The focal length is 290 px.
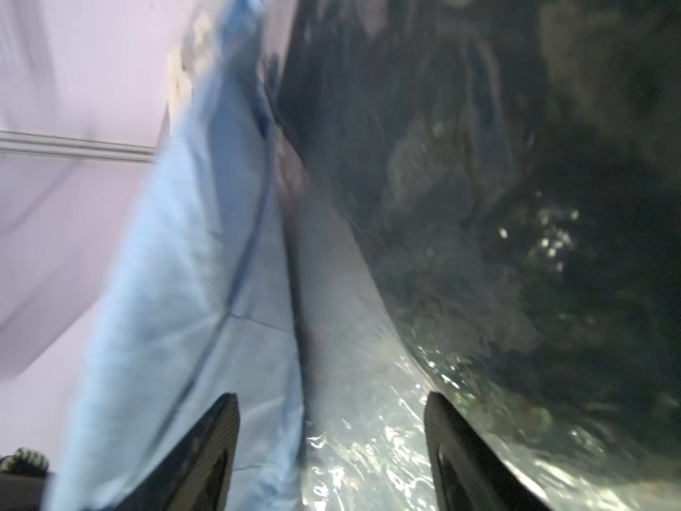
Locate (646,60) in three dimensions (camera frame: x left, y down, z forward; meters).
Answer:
(-0.082, -0.049, 0.082)

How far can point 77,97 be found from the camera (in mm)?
521

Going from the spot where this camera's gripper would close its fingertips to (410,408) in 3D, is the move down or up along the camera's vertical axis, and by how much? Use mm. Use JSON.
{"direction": "down", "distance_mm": 24}

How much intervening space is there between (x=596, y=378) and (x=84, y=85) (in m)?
0.764

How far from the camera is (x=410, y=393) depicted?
0.496ft

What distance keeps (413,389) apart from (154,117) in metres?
0.744

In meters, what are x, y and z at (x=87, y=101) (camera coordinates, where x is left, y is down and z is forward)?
(0.503, -0.284, 0.535)

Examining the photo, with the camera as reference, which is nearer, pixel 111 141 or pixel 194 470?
pixel 194 470

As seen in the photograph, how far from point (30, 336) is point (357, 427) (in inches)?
30.32

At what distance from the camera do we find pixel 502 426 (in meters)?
0.120

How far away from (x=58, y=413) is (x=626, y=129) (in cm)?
91.1

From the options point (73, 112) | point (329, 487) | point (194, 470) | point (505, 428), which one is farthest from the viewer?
point (73, 112)

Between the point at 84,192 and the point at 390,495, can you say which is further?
the point at 84,192

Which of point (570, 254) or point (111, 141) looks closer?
point (570, 254)

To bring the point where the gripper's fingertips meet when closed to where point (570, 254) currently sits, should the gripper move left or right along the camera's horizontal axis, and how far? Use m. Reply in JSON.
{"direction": "right", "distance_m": 0.076}

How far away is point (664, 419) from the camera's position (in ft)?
0.287

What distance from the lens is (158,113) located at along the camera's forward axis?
614 millimetres

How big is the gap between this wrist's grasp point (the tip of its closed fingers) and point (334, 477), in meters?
0.150

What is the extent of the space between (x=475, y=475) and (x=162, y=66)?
0.671 metres

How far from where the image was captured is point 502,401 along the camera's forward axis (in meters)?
0.119

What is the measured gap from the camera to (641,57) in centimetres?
8.2

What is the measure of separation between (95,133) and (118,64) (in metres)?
0.234

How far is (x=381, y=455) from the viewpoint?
6.76 inches

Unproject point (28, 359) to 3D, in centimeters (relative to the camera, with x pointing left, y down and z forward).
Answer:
(65.1, 20.2, 56.0)

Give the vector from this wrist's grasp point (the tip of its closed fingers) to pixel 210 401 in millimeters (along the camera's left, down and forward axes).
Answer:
(73, 27, 63)

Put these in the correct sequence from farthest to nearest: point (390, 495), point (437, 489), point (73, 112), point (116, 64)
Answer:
point (73, 112) > point (116, 64) > point (390, 495) > point (437, 489)

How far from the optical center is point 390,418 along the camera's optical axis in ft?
0.534
